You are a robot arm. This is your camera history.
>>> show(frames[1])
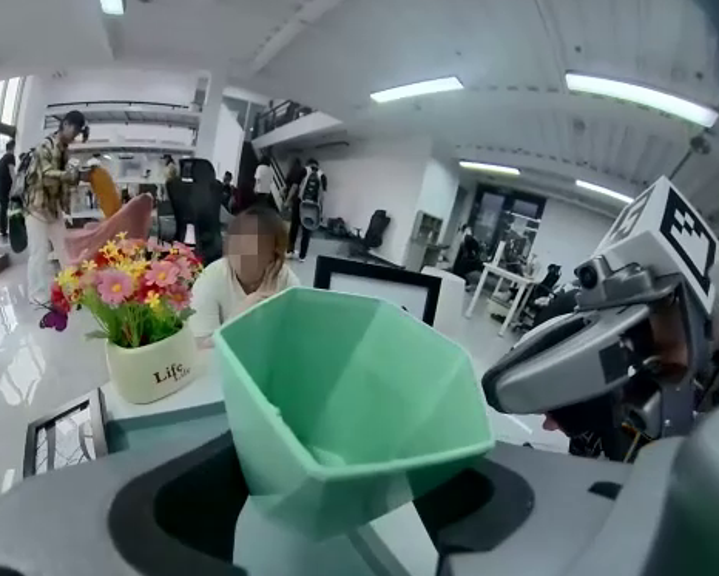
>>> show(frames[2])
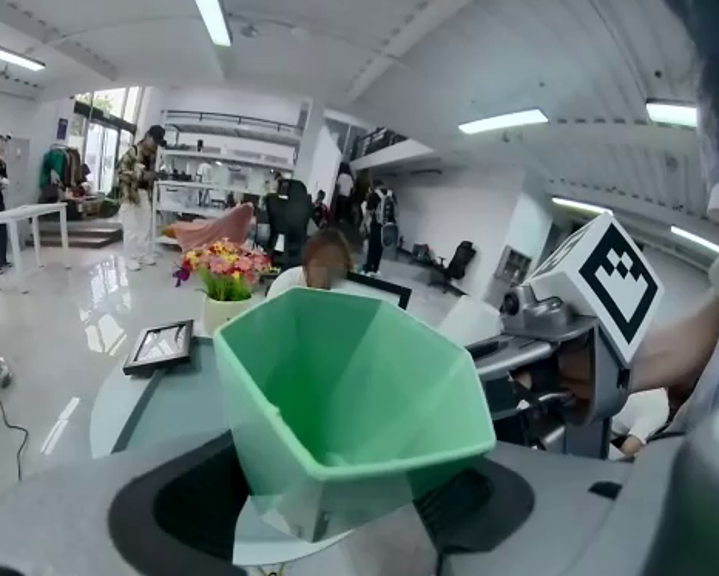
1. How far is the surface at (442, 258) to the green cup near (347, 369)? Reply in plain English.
Just about 216.4 in.
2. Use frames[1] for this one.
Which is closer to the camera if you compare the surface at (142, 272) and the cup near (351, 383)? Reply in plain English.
Should be the cup near (351, 383).
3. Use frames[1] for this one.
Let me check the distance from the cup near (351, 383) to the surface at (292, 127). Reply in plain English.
That's roughly 232.1 in.
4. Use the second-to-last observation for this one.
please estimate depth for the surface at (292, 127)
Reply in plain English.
It's roughly 178.9 in from the lens.
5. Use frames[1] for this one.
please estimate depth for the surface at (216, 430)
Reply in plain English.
Roughly 7.9 in from the viewpoint.
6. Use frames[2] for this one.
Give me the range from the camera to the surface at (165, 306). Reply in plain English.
Estimated at 61.0 in.
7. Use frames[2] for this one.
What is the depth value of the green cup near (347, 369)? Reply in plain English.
3.7 in.
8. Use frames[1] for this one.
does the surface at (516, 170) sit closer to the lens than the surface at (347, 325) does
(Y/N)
N
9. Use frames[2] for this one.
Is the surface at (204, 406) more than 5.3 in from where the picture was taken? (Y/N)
Y
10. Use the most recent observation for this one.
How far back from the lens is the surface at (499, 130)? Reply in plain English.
105.1 in or so.
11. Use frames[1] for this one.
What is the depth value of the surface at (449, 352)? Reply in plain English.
It's 3.0 in away.
